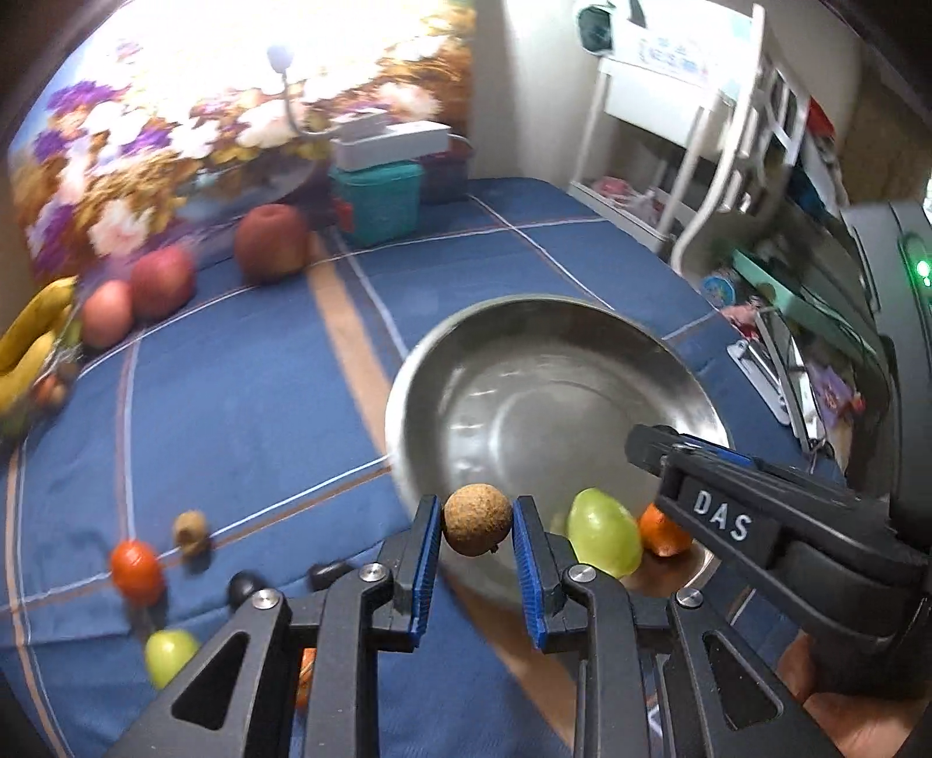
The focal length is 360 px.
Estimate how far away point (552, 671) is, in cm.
14.7
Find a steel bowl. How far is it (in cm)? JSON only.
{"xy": [525, 374], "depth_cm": 25.7}
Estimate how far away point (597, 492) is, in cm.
18.4
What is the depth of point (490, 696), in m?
0.137
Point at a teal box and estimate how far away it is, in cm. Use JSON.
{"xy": [379, 199], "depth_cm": 29.3}
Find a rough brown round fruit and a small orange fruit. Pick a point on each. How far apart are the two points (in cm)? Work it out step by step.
Rough brown round fruit: pixel (478, 519), depth ~ 11.0 cm
Small orange fruit: pixel (662, 531), depth ~ 17.6 cm
Gap across the image ~ 11.2 cm
Depth gap = 17.6 - 11.0 = 6.6 cm
Total distance = sqrt(gap across the image**2 + depth gap**2) = sqrt(11.2**2 + 6.6**2) = 13.0 cm
